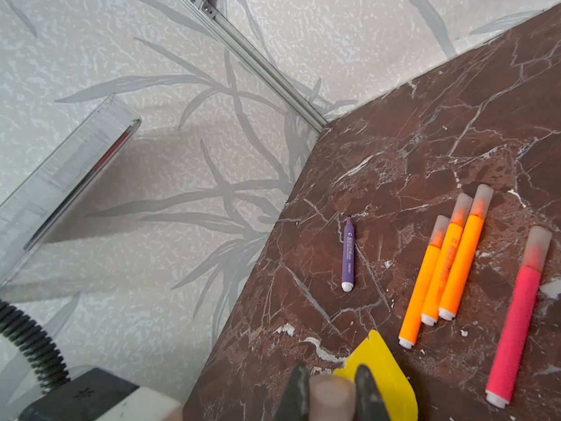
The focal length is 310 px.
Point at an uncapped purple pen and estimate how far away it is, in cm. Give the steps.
Pixel: (347, 253)
Edge pixels: (347, 292), (350, 216)
Size in pixels = sqrt((350 - 347)^2 + (292 - 216)^2) = 76 px
Physical size ≈ 11.3 cm
Depth = focal length * physical size / size in pixels = 310 * 11.3 / 76 = 46.1 cm
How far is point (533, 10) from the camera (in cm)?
45.2
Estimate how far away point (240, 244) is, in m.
0.714
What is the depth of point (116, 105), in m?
0.498
